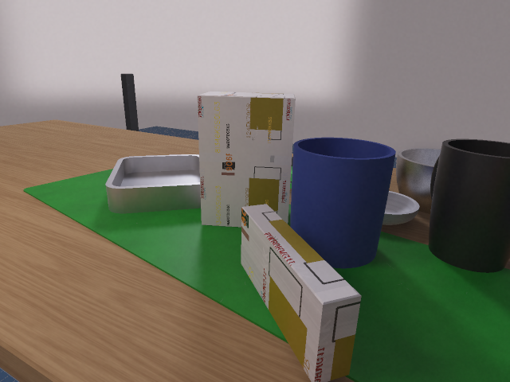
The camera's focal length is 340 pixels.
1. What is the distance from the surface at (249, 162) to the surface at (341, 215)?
11.4 centimetres
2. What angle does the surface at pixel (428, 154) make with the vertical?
2°
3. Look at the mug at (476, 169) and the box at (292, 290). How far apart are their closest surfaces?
15.4 centimetres
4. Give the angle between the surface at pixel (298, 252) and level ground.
0°
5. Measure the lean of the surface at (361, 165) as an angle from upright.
0°
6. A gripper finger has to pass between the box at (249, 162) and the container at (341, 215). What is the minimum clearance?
0.8 centimetres
